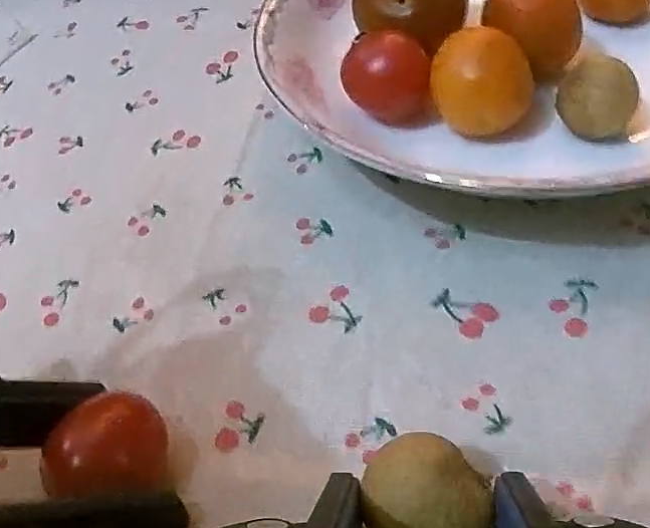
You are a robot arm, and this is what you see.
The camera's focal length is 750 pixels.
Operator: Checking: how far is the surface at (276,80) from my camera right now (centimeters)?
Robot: Approximately 22.6 cm.
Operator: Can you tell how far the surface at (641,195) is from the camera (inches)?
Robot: Approximately 8.4 in.
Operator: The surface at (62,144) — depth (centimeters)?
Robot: Approximately 28.0 cm.
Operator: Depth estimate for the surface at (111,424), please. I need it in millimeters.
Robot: Approximately 167 mm.
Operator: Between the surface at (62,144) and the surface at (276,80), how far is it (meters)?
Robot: Approximately 0.105 m.
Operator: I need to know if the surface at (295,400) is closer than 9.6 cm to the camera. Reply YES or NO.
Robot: NO.
